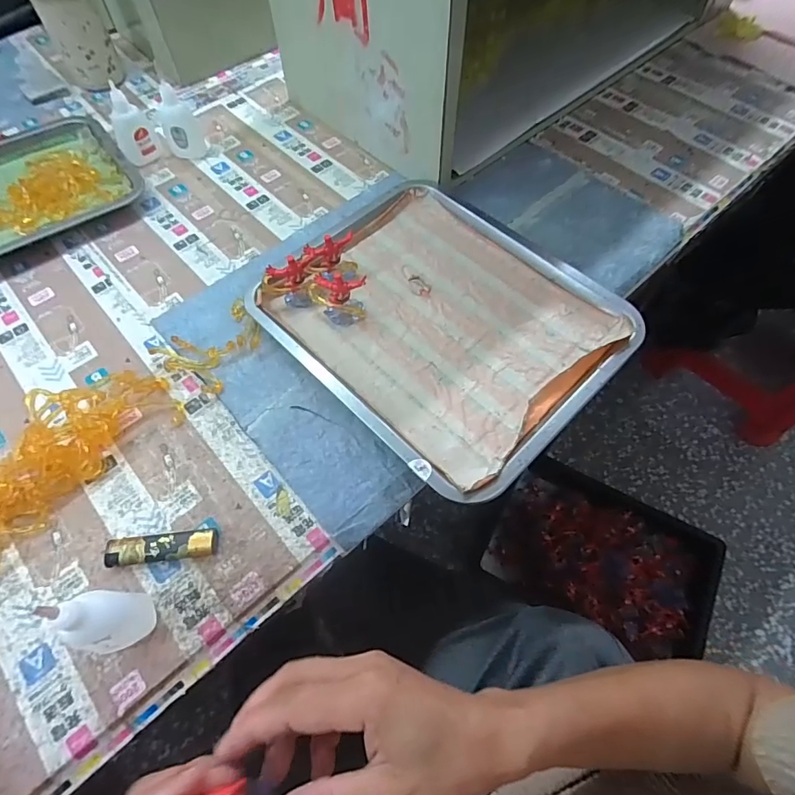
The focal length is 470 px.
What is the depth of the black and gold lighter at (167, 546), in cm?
35.6
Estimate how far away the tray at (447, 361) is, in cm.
45.0
